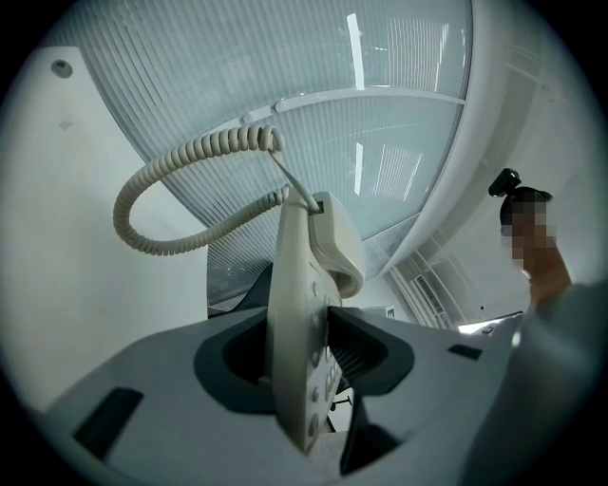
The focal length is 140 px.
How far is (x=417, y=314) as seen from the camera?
2124 mm

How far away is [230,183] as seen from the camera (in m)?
0.466

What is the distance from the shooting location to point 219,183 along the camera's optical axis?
0.448 m

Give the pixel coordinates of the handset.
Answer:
(332, 238)

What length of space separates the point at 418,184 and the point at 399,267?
2371 mm

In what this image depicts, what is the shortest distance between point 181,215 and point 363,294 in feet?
10.290

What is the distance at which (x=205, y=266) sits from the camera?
1.362 feet

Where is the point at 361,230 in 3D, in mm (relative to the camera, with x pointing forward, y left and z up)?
(1043, -434, 89)

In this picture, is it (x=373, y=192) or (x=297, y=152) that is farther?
(x=373, y=192)

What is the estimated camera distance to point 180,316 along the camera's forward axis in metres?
0.251

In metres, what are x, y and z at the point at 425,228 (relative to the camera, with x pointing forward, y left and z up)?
(1.625, -1.658, 0.187)

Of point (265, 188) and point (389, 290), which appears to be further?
point (389, 290)

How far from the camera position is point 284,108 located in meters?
0.326

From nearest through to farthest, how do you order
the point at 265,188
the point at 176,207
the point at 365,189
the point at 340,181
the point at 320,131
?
1. the point at 176,207
2. the point at 320,131
3. the point at 265,188
4. the point at 340,181
5. the point at 365,189

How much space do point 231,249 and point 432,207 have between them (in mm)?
1874

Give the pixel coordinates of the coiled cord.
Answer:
[168, 160]

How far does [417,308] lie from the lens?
2.164 m

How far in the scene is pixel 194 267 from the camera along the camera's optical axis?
0.366 meters

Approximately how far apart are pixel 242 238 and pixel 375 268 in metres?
2.169
